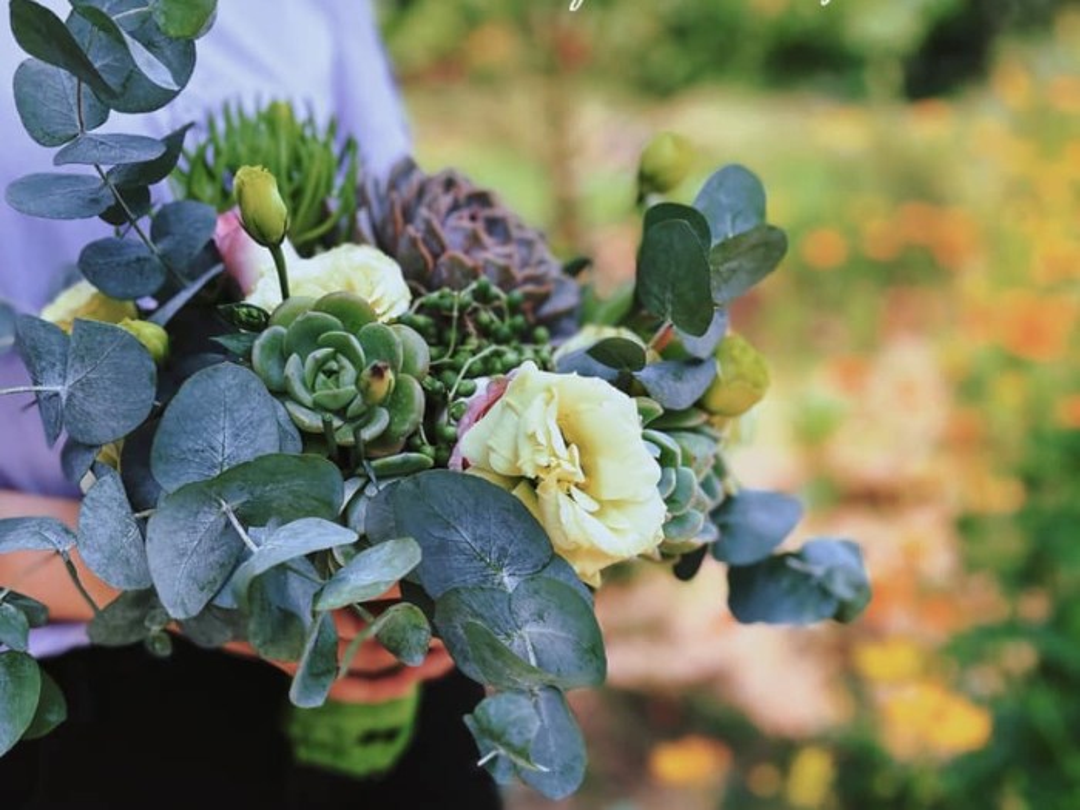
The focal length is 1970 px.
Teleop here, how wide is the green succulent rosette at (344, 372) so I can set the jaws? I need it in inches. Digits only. 2.6
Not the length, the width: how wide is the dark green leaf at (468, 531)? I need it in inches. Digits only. 2.3
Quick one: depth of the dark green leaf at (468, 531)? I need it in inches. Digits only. 27.5
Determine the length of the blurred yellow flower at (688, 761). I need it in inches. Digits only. 2.6
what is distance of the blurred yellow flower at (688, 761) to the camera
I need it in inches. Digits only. 62.5
